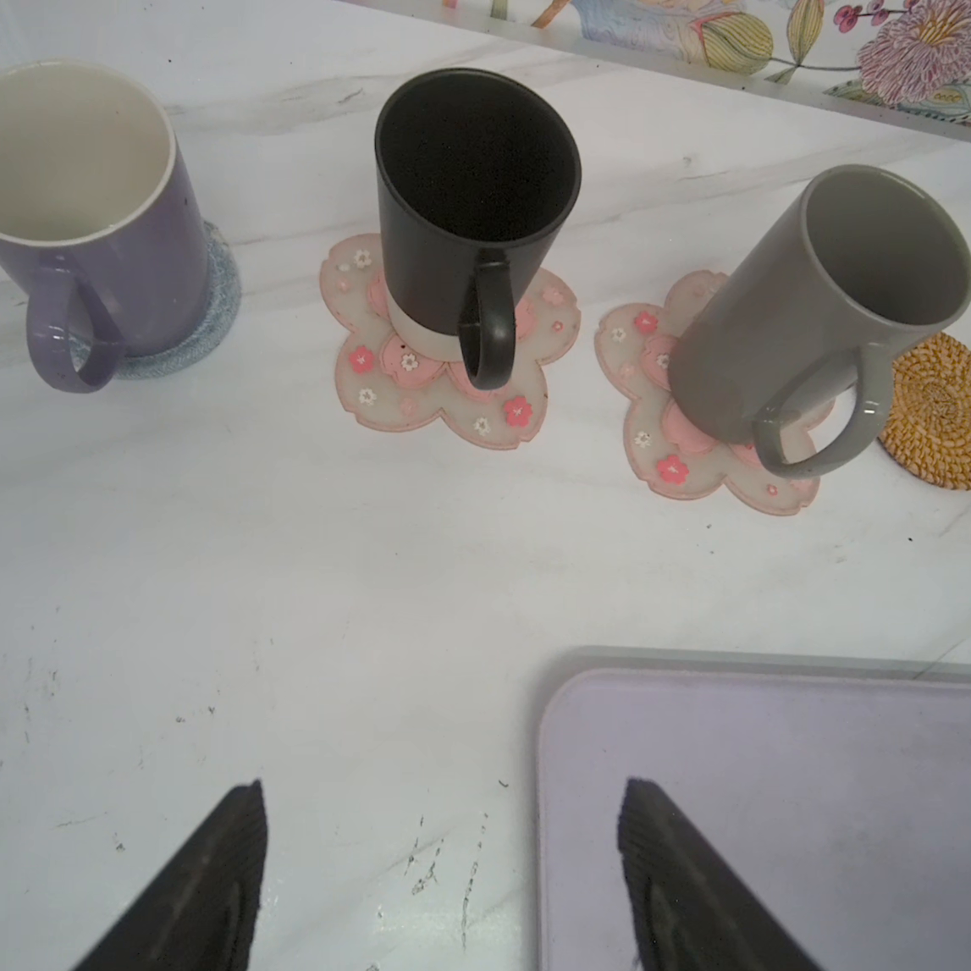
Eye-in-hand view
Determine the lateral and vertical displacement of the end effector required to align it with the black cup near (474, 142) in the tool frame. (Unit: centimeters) To line the gripper up with the black cup near (474, 142) in its own frame, it should move 1.3 cm to the right and 10.6 cm up.
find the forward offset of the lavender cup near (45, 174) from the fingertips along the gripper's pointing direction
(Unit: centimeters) 23.2 cm.
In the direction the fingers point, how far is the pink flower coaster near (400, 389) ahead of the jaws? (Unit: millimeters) 242 mm more.
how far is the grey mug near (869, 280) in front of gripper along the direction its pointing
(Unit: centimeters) 23.0 cm along the approach axis.
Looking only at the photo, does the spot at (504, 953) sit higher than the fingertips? No.
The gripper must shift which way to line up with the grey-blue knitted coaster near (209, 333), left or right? My answer: left.
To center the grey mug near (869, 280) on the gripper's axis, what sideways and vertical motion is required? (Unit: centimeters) The in-plane displacement from the gripper axis to the grey mug near (869, 280) amounts to 20.6 cm to the right and 5.0 cm up.
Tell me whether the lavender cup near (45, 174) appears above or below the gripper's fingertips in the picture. The lavender cup near (45, 174) appears above the gripper's fingertips in the picture.
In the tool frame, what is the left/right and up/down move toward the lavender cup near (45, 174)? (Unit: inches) Move 7.2 in to the left and 3.7 in up.
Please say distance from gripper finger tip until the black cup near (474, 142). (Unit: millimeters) Something like 273 mm.
